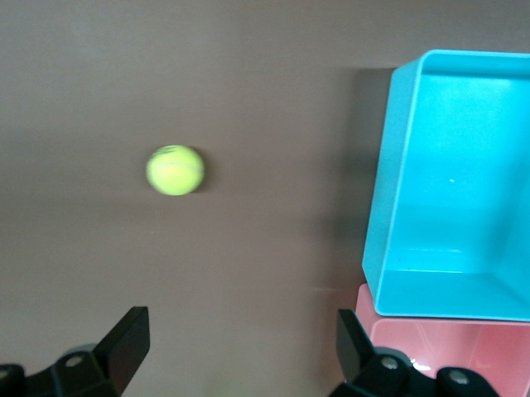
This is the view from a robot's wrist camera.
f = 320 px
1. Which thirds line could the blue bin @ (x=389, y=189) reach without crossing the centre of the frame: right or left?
right
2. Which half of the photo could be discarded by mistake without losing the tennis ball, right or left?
right
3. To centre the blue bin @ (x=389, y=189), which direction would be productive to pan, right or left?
right
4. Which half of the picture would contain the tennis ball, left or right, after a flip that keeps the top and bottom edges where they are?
right
